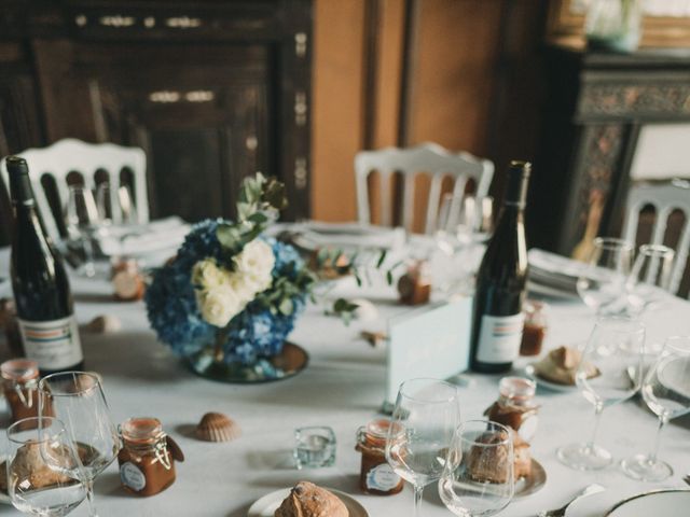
Quick sanity check: the folded napkin at (142, 237) more than 4 m out from the camera? Answer: no
Is the camera closer to the jam jar at (147, 457) than to the dark wine bottle at (39, 283)? Answer: yes
Please determine how far apart the place card at (428, 344) and the dark wine bottle at (39, 283) are. Roughly is fine. Answer: 0.6 m
Which is further off, point (43, 166) or point (88, 438)? Answer: point (43, 166)
Could you check if the wine glass at (606, 380) is closer to the camera than 0.6 m? Answer: no
